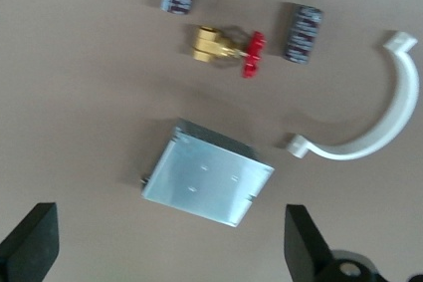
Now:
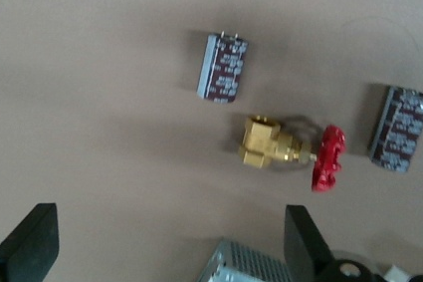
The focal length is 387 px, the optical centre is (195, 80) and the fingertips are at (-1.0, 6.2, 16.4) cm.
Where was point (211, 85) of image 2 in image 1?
[172, 1]
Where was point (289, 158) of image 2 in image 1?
[226, 55]
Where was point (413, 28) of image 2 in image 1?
out of view
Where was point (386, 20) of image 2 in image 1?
out of view
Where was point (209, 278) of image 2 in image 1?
[170, 142]
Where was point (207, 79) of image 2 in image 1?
out of view
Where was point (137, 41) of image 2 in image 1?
out of view
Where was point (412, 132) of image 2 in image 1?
[310, 35]
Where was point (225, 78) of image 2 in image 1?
out of view
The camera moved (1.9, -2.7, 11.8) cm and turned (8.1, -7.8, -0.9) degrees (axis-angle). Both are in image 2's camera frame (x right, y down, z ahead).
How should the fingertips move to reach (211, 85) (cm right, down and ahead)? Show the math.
In image 1: (172, 1)
Lens distortion: small
With the camera's turn undone = (172, 1) rotated by (-8.1, 7.8, 0.9) degrees = (226, 57)
Parallax in y = 57 − 85 = -28 px
Pixels from centre = 57 − 80 = -23 px
Depth = (focal length × move down − pixels from centre × move ahead) ÷ parallax = (387 × (-2.7) − (-23) × 11.8) ÷ (-28) = (-1044.9 − (-271.4)) ÷ (-28) = -773.5 ÷ (-28) = 27.6 cm
Right of the camera = (x − centre x) × depth ÷ focal length = (211 − 195) × 27.6 ÷ 387 = 1.1 cm
Down from the camera = (y − centre y) × depth ÷ focal length = (85 − 80) × 27.6 ÷ 387 = 0.4 cm
From the fingertips = (right, down, depth) − fingertips = (1.1, 0.4, 27.6) − (-1.0, 6.2, 16.4) = (2.1, -5.8, 11.2) cm
Is that point where the fingertips would close? no
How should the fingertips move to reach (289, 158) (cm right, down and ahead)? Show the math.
In image 1: (226, 55)
Lens distortion: small
With the camera's turn undone = (226, 55) rotated by (-8.1, 7.8, 0.9) degrees = (280, 111)
Parallax in y = 111 − 158 = -47 px
Pixels from centre = 111 − 80 = 31 px
Depth = (focal length × move down − pixels from centre × move ahead) ÷ parallax = (387 × (-2.7) − 31 × 11.8) ÷ (-47) = (-1044.9 − 365.8) ÷ (-47) = -1410.7 ÷ (-47) = 30.0 cm
Right of the camera = (x − centre x) × depth ÷ focal length = (289 − 195) × 30.0 ÷ 387 = 7.3 cm
Down from the camera = (y − centre y) × depth ÷ focal length = (158 − 80) × 30.0 ÷ 387 = 6.0 cm
From the fingertips = (right, down, depth) − fingertips = (7.3, 6.0, 30.0) − (-1.0, 6.2, 16.4) = (8.3, -0.2, 13.6) cm
Is that point where the fingertips would close? no
